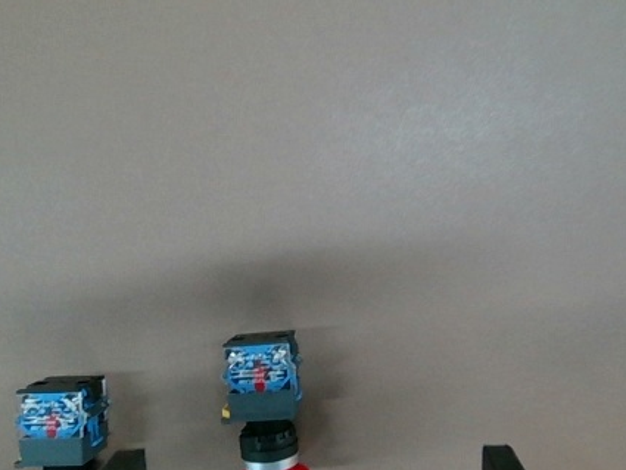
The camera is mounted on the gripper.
From this vantage point, how far off is the surface at (x=156, y=121) (millimeters)? Digits only. -> 304
What's the range from the camera to the surface at (x=326, y=179) (millimeters)? Digits only. -> 298
the depth at the surface at (x=348, y=389) (millimeters)? Digits only. -> 305
How far away does the surface at (x=231, y=43) sit from the point where this was shot (millimeters)? Digits only. -> 297
Is it more than 600 millimeters from the camera to the surface at (x=292, y=461)? -> No
Can you tell how far the surface at (x=248, y=55) is from the camera (millimeters)? Digits only. -> 297
If I'm looking through this camera, how far away is the surface at (x=336, y=112) (millimeters)? Digits only. -> 295
